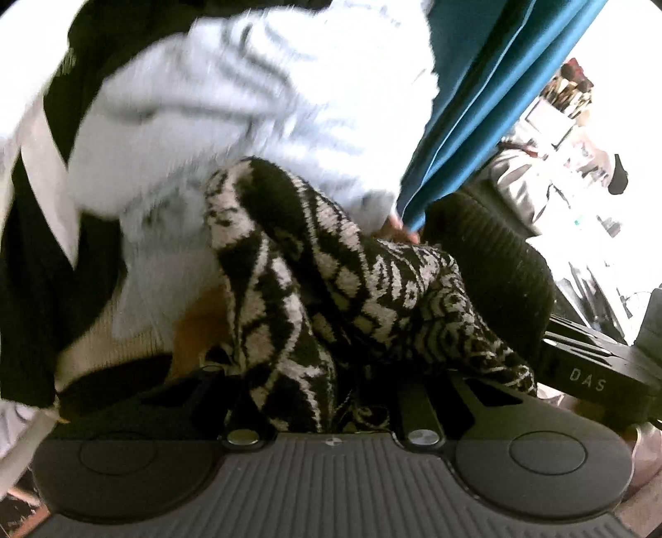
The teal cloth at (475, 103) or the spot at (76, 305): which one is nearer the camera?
the spot at (76, 305)

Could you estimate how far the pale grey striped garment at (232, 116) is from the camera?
around 7in

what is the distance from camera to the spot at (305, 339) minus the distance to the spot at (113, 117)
around -3in

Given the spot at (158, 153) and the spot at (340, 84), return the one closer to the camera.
the spot at (158, 153)

